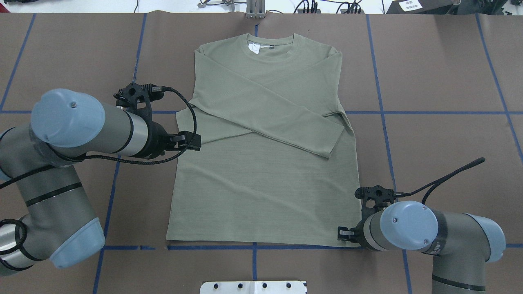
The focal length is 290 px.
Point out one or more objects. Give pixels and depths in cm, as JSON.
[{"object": "olive green long-sleeve shirt", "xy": [268, 141], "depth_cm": 86.5}, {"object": "aluminium frame post", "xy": [255, 9], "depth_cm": 99.1}, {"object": "white paper hang tag", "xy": [253, 47], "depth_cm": 98.2}]
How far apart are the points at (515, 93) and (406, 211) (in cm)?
80.9
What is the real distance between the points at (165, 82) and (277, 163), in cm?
45.4
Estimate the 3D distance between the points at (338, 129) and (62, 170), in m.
0.70
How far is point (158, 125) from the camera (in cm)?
53.9
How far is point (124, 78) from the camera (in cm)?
93.5
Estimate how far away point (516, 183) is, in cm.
82.6
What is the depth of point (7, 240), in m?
0.40
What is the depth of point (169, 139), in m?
0.56
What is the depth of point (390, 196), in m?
0.62
